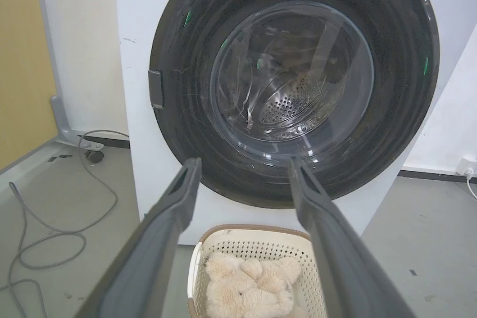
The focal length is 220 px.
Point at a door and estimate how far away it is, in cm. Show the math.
Location: (179, 62)
Opposite edges: (151, 101), (430, 101)
Size in the image = 430 - 151 = 279 px
True size ≈ 49.0 cm
Distance from the camera = focal length · true size / size in the image = 220 · 49.0 / 279 = 38.6 cm
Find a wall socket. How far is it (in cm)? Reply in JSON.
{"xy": [466, 165], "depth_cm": 115.7}
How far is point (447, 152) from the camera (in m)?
1.14
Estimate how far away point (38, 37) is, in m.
0.75
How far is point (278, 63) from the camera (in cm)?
42.9
